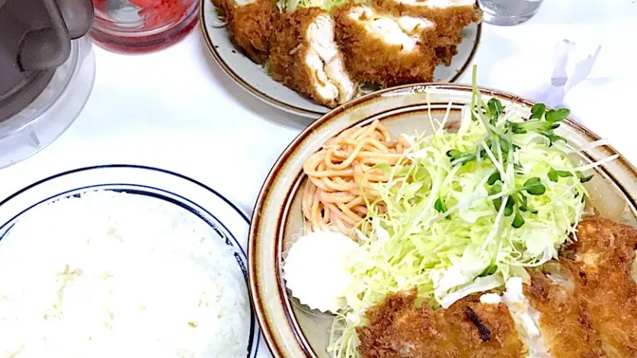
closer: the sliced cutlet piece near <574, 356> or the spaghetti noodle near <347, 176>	the sliced cutlet piece
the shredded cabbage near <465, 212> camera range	18.7 in
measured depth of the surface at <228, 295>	18.9 in
